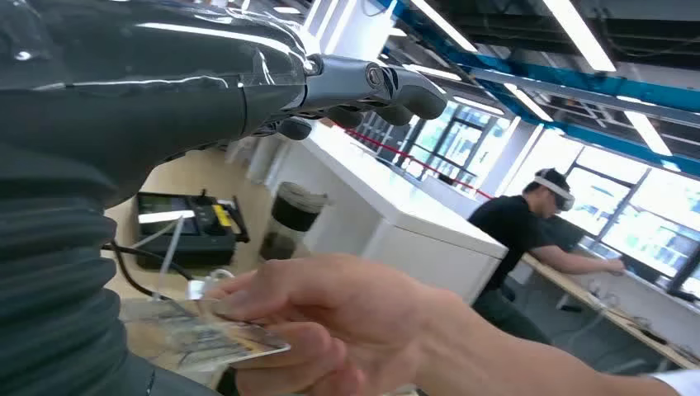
Give me the range from the camera to point <371, 253>. [inches] Just the number.
=> 13.5
